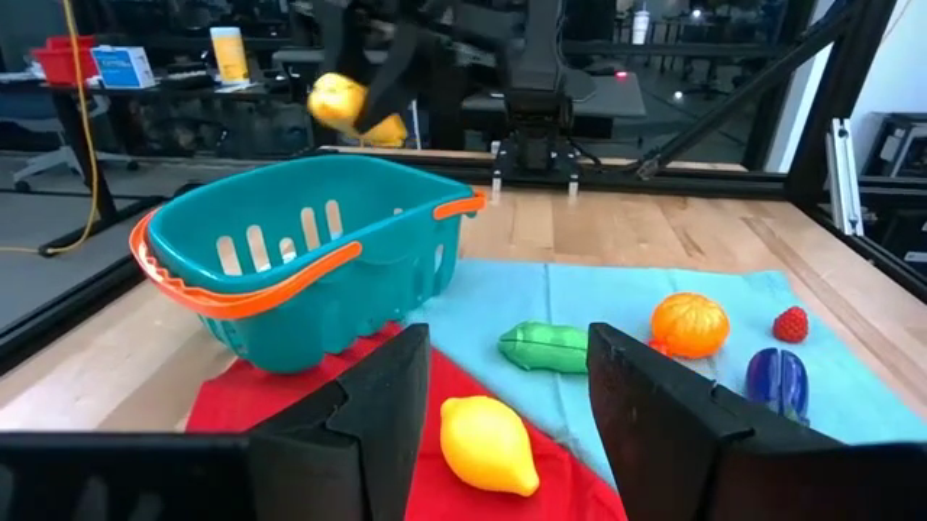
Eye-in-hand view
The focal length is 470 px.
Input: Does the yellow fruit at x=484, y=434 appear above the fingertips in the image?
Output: no
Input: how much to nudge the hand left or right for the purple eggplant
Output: 17.7 cm right
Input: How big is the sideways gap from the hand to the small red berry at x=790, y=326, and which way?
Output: 23.3 cm right
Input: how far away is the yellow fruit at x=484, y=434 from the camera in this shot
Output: 23.3 cm
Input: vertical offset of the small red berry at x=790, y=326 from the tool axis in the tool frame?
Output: 10.8 cm down
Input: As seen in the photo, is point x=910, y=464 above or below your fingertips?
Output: below
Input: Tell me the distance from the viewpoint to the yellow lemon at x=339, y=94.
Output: 30.2 cm
